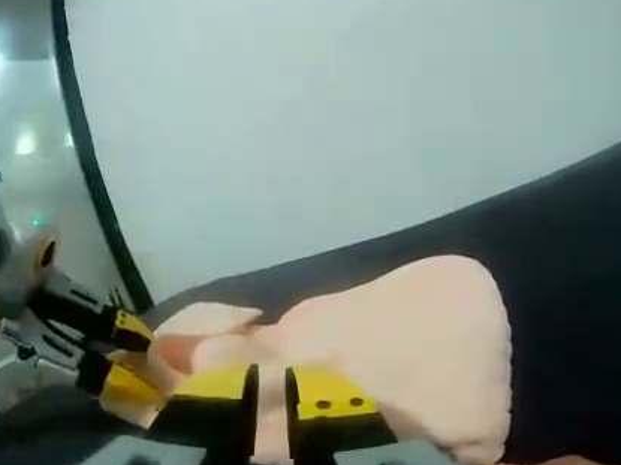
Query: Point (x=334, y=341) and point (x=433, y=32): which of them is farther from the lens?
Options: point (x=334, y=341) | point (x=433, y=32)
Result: point (x=433, y=32)
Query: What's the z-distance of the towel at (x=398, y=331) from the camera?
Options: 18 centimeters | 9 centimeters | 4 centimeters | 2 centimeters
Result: 18 centimeters
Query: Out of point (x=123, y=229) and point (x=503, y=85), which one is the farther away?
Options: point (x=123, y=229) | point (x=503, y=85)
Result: point (x=123, y=229)
